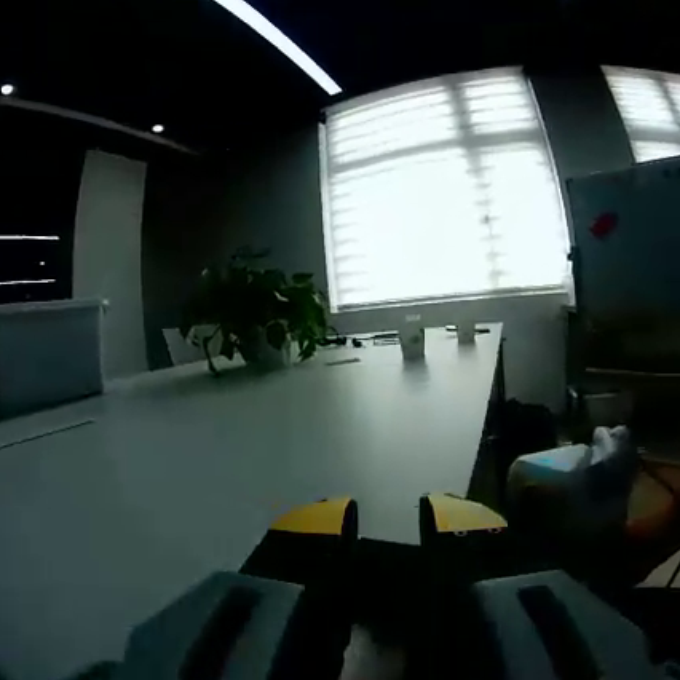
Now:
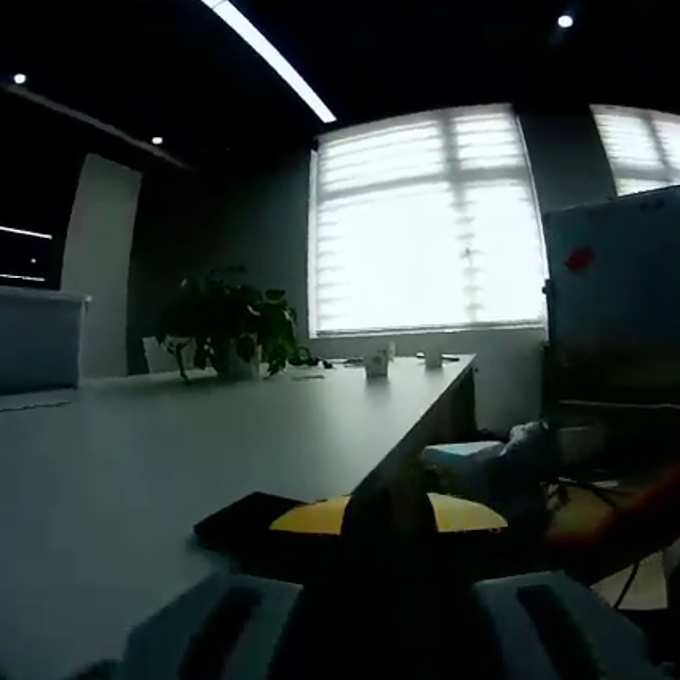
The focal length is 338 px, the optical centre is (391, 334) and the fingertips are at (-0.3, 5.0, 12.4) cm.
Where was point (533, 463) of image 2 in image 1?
[624, 469]
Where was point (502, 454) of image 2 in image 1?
[594, 462]
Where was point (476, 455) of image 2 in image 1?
[576, 469]
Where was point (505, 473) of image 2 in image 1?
[602, 481]
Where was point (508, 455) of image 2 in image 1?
[605, 464]
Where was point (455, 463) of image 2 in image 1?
[558, 478]
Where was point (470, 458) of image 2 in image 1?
[571, 473]
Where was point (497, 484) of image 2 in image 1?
[594, 490]
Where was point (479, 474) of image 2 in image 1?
[579, 485]
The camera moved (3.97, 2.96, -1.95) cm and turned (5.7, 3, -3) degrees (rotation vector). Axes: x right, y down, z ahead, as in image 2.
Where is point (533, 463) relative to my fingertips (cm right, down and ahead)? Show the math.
Same point in image 1: (624, 469)
Lens distortion: too large to triangulate
Depth ≈ 16.2 cm
Right of the camera ≈ 7.8 cm
Down from the camera ≈ 7.0 cm
Offset = (right, down, depth) − fingertips = (7.8, 7.0, 16.2) − (-0.3, 5.0, 12.4) = (8.1, 2.0, 3.8) cm
Is that point where the fingertips would close? no
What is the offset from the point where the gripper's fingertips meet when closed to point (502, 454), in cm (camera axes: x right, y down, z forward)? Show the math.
Same point in image 1: (594, 462)
Lens distortion: too large to triangulate
Depth ≈ 17.0 cm
Right of the camera ≈ 6.1 cm
Down from the camera ≈ 6.6 cm
Offset = (right, down, depth) − fingertips = (6.1, 6.6, 17.0) − (-0.3, 5.0, 12.4) = (6.4, 1.6, 4.6) cm
Is that point where the fingertips would close? no
